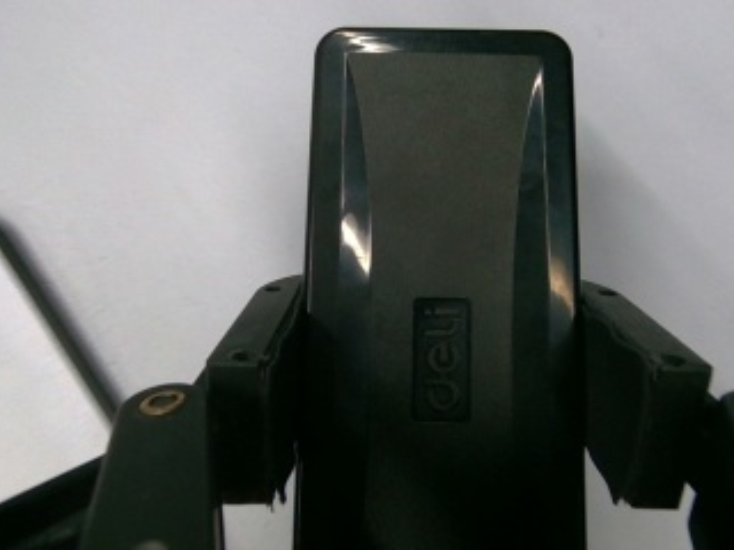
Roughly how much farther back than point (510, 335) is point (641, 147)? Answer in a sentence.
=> Point (641, 147) is farther by 2.8 inches.
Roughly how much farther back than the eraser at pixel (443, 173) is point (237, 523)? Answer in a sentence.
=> Point (237, 523) is farther by 1.8 inches.
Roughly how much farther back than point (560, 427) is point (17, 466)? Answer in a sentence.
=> Point (17, 466) is farther by 2.5 inches.
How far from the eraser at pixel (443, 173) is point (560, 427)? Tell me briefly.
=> Best guess: 1.7 inches.
